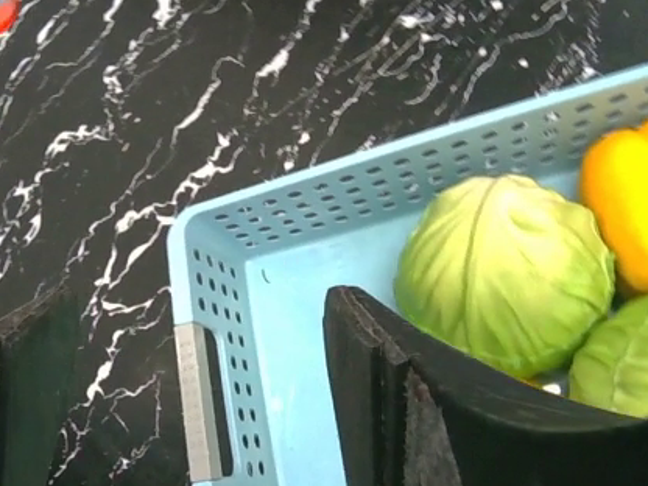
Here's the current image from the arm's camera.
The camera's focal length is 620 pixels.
**Question:** My fingers vs the food at pixel <505, 276>: how far apart, left to right?
**Answer:** right by 0.128 metres

**Question:** What distance is the food at pixel <505, 276> from the camera at?
**Answer:** approx. 0.269 metres

